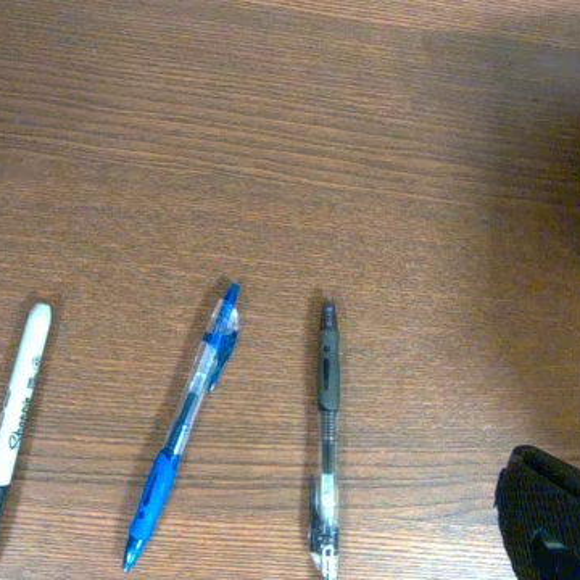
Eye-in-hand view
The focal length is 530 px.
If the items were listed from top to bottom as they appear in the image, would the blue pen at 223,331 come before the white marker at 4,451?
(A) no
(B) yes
B
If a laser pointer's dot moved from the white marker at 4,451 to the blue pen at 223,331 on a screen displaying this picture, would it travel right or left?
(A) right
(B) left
A
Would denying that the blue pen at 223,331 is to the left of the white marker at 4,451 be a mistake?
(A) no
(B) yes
A
